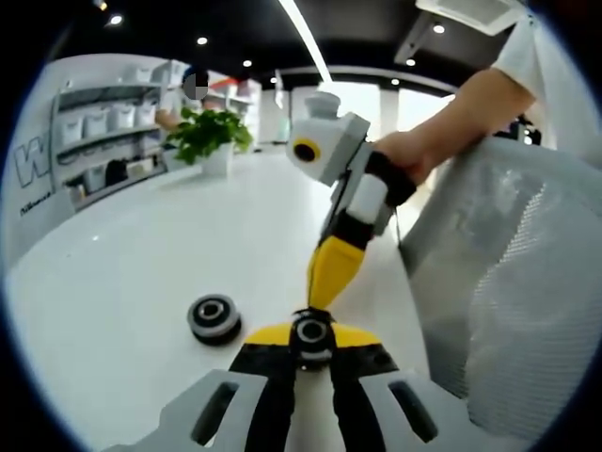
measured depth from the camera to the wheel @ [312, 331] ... 118 millimetres
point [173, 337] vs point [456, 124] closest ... Point [173, 337]
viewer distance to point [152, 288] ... 165 millimetres
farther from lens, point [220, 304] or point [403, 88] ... Point [403, 88]
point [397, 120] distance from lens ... 4061 millimetres
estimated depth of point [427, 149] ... 174 millimetres
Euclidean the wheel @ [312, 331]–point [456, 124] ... 249 millimetres
